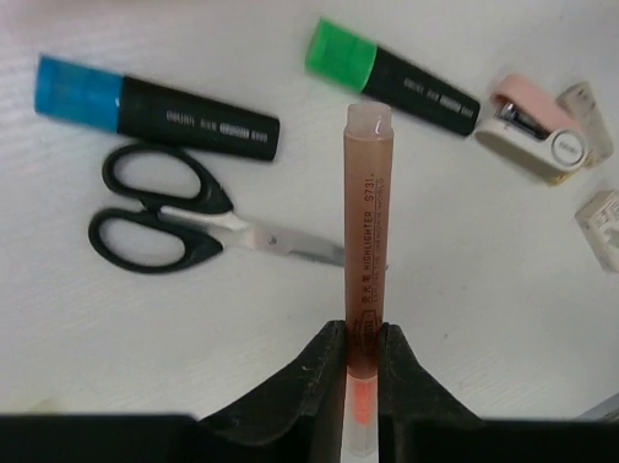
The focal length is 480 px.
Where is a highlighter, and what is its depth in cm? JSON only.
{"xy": [123, 104], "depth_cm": 21.1}
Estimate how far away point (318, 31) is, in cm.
23.8
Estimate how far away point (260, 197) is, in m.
0.257
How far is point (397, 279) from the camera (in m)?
0.297
